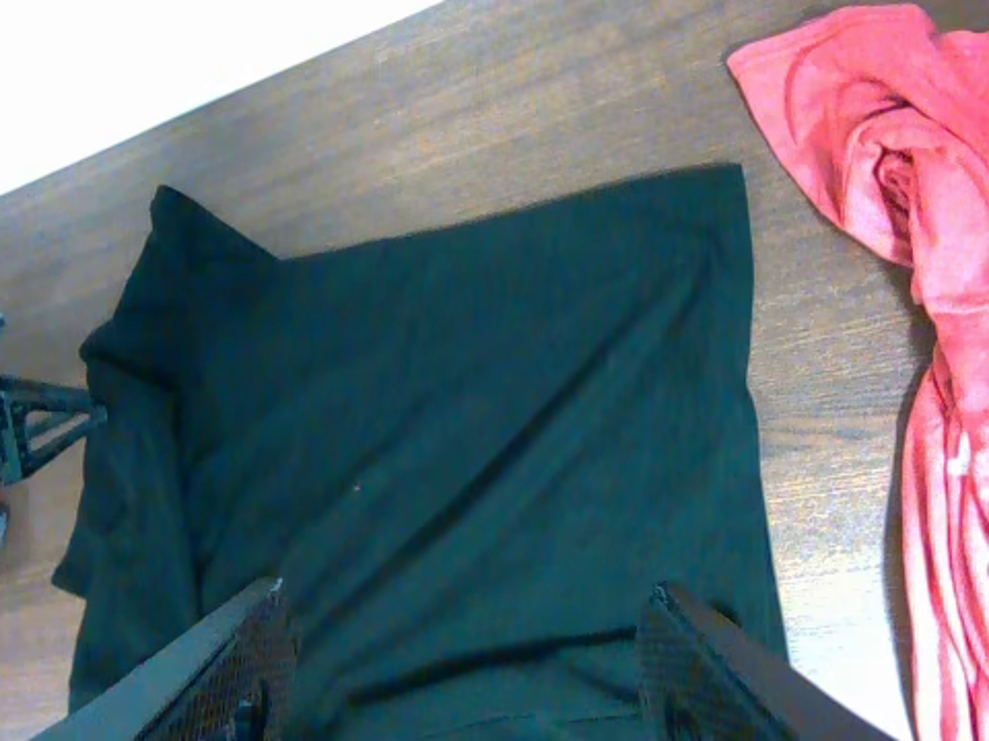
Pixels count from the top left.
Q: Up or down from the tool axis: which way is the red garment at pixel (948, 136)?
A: up
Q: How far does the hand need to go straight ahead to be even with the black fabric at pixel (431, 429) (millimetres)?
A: 356
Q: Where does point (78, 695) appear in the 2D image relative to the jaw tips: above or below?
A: Below.
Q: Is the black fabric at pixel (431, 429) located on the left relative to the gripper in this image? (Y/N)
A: Y.
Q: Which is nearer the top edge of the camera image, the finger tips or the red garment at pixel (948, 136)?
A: The red garment at pixel (948, 136).
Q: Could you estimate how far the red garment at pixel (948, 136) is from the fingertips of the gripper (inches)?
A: 16.6
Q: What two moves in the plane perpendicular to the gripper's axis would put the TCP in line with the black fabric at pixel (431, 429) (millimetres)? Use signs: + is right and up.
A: -26, -172
